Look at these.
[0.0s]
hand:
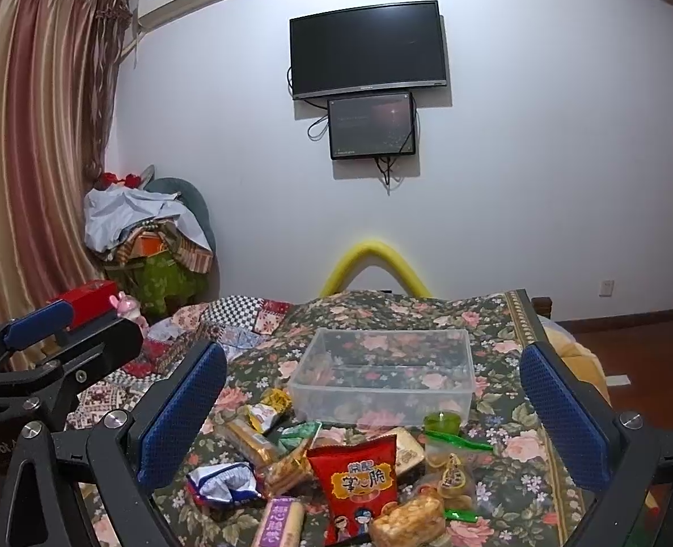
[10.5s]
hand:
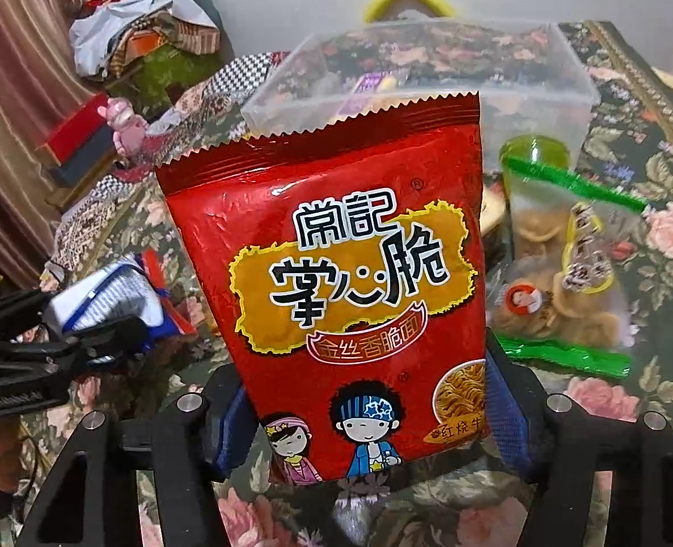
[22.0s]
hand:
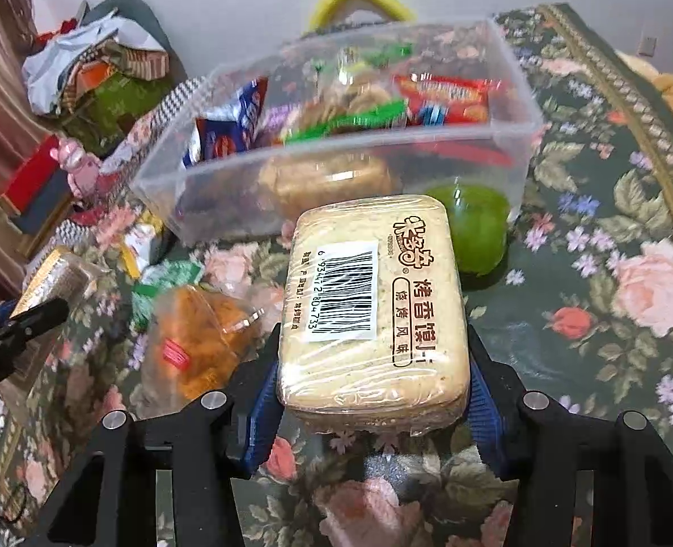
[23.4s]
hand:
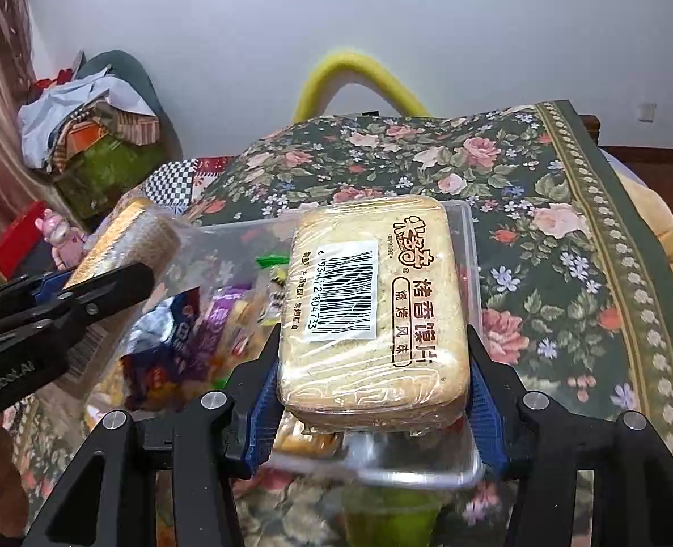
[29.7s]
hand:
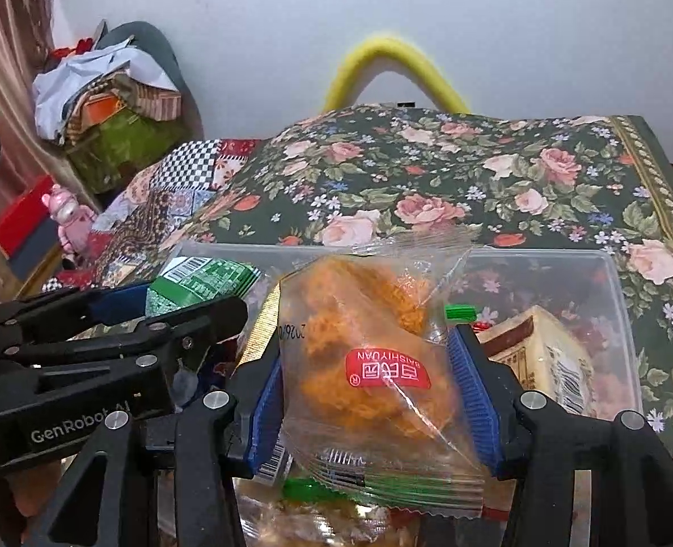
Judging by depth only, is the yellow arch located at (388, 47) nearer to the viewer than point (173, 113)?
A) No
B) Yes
B

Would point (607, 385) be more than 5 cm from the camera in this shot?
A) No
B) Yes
B

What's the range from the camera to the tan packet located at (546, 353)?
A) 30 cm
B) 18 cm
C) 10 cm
C

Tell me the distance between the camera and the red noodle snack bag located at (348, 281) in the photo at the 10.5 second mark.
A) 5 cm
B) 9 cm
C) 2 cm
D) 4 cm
B

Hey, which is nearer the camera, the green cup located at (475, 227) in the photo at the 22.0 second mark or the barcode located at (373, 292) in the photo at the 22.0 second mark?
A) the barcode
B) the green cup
A

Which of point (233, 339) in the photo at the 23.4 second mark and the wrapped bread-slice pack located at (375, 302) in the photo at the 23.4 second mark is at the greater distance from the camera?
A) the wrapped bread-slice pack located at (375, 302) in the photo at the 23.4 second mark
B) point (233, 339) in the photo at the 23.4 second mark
B

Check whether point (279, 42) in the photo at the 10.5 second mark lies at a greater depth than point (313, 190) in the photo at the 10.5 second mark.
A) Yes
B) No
A

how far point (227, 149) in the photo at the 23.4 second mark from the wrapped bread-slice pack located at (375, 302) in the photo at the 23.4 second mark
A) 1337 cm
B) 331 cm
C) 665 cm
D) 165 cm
D

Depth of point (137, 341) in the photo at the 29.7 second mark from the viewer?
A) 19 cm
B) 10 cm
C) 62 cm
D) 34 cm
B

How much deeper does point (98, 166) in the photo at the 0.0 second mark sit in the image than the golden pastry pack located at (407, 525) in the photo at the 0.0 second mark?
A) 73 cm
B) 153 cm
B

